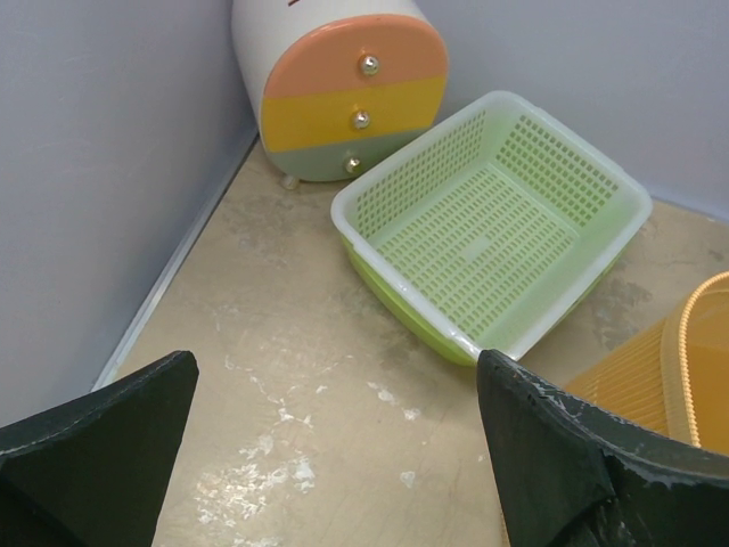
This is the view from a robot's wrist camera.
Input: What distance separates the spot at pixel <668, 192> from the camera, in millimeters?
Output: 771 millimeters
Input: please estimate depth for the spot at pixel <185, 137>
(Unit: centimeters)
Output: 59.8 centimeters
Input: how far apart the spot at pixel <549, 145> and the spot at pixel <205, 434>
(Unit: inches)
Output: 22.4 inches
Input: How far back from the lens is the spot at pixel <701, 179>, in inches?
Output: 29.3 inches
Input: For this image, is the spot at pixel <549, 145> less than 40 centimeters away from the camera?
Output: no
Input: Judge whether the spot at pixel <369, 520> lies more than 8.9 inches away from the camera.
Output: yes
